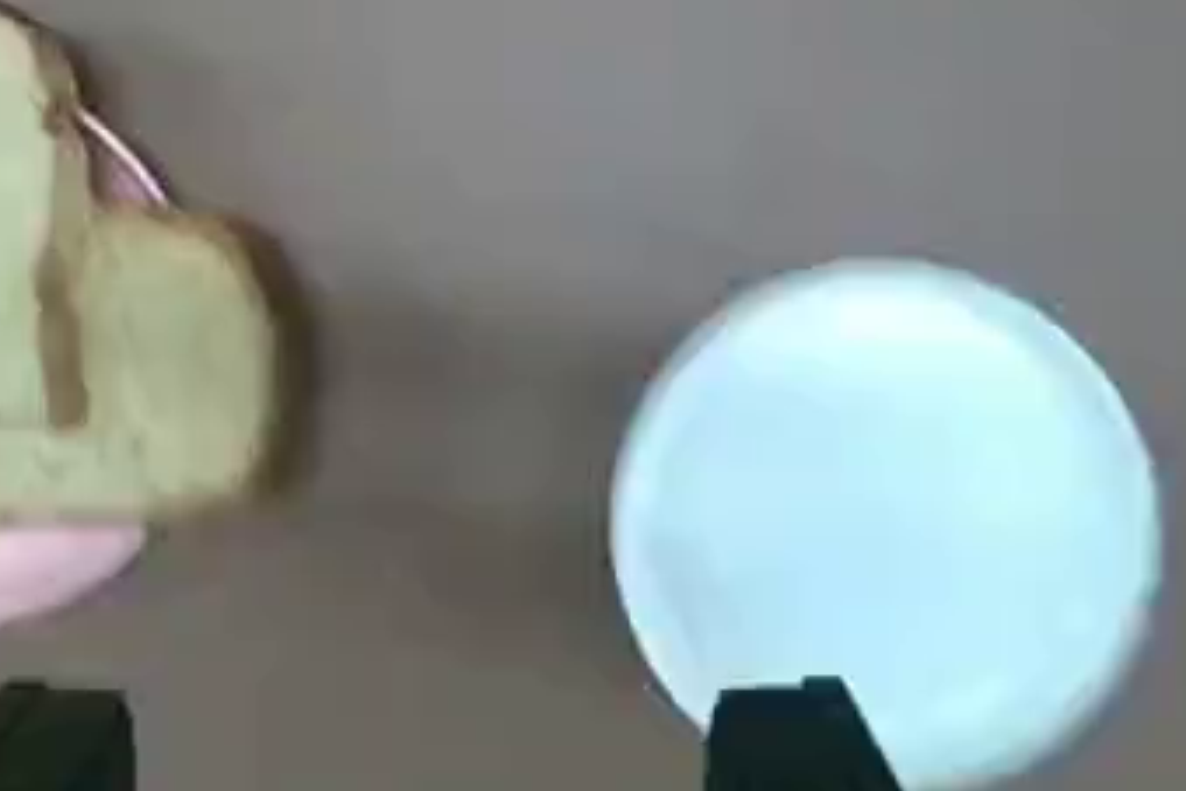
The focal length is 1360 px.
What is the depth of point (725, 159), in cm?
47.9
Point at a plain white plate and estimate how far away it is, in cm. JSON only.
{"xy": [886, 516], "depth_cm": 47.8}
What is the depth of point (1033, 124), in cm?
47.2
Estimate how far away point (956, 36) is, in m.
0.471
